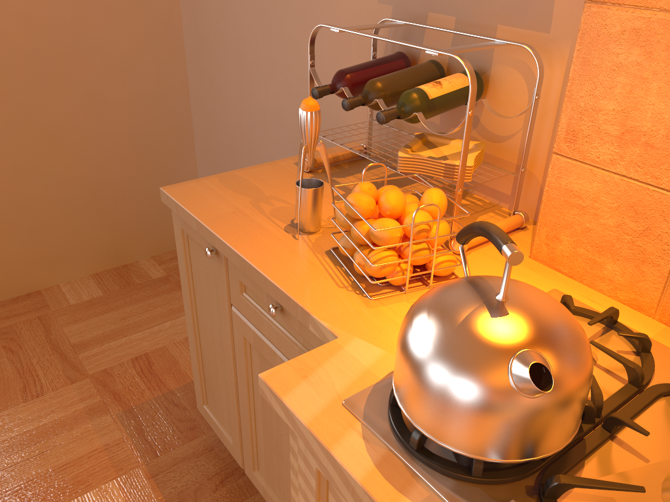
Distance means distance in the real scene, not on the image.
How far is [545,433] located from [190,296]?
1102mm

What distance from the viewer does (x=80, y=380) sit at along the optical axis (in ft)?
6.87

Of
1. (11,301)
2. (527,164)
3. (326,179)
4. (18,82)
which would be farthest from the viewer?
(11,301)

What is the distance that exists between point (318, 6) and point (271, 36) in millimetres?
303

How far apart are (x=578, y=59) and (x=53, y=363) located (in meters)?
2.03

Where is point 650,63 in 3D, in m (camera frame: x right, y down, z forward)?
(0.48, -0.29, 0.88)

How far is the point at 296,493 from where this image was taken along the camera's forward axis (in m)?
0.97

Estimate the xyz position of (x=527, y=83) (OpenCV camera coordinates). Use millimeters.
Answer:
(409, -355, 1231)

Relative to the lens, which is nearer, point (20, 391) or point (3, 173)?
point (20, 391)

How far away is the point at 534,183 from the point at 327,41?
0.80 metres

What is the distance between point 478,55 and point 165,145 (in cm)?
176

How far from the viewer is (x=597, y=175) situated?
1001mm

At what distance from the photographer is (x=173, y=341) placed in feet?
7.54

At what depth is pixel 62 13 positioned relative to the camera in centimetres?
221

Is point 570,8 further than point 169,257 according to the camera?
No

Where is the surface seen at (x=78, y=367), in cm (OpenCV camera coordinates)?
(-95, 43, 215)

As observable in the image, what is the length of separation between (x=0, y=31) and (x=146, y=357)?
1.31 m

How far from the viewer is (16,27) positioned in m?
2.14

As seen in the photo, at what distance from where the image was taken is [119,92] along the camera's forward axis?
2454 millimetres

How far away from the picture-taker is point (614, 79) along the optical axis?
0.93m

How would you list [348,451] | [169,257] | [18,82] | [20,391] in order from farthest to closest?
[169,257] → [18,82] → [20,391] → [348,451]

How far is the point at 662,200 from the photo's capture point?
925 millimetres

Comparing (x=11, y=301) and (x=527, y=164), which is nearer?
(x=527, y=164)
